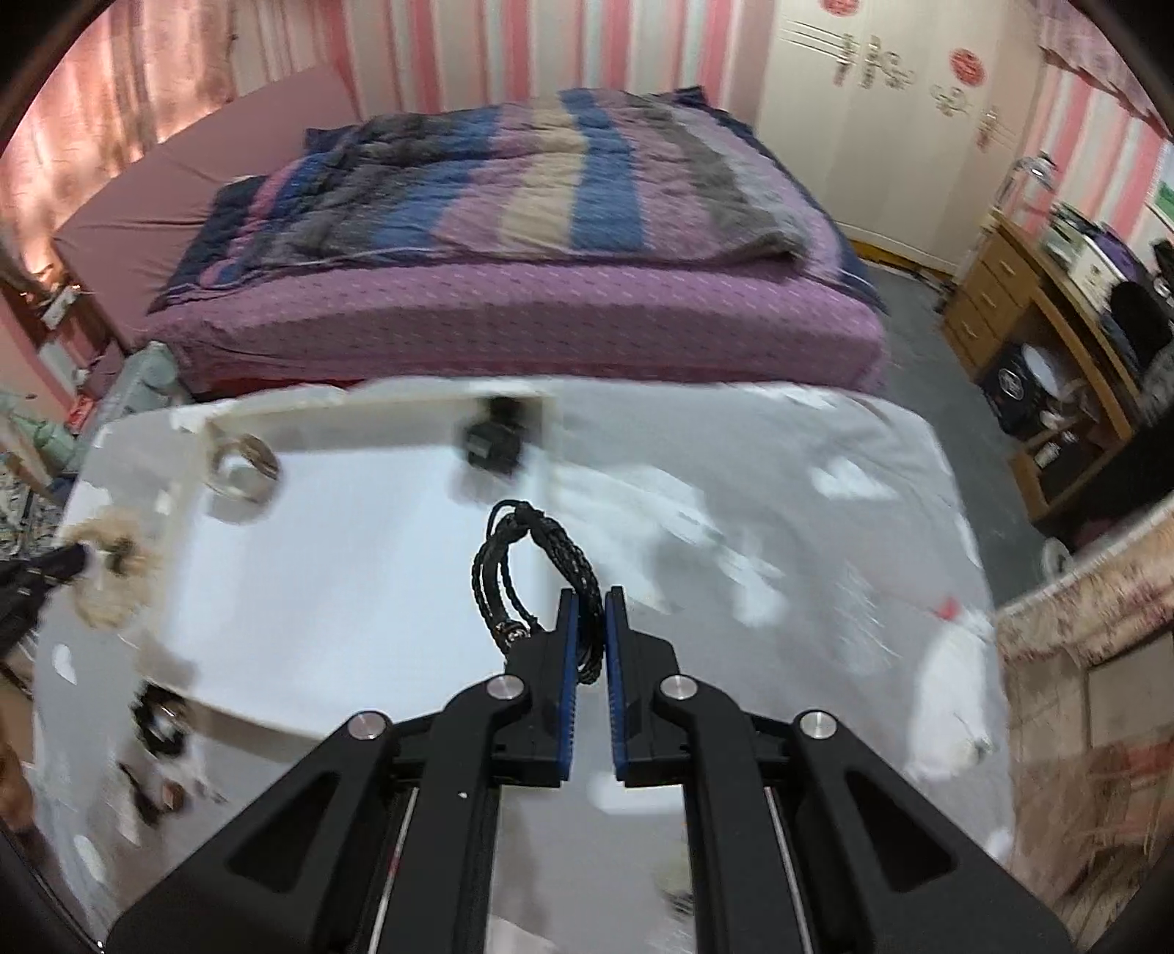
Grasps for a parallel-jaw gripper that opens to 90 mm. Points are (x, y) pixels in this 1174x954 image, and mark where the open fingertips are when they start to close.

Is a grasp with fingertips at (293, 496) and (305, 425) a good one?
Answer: No

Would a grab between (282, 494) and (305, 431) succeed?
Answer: No

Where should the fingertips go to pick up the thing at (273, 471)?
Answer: [[247, 505], [262, 435]]

